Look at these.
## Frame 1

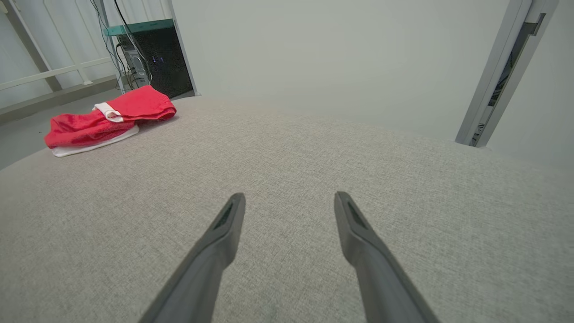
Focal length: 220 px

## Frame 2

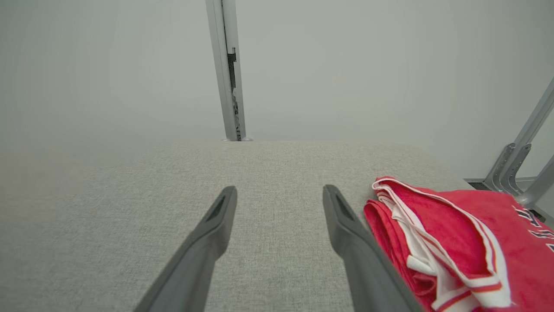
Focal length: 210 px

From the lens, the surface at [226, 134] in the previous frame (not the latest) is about 313 mm away.
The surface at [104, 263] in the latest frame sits 186 mm from the camera.
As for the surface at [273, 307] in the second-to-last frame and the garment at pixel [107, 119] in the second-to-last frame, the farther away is the garment at pixel [107, 119] in the second-to-last frame.
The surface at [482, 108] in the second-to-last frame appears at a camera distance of 443 mm.
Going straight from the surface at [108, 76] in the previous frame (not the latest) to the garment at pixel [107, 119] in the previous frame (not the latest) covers 1991 mm.
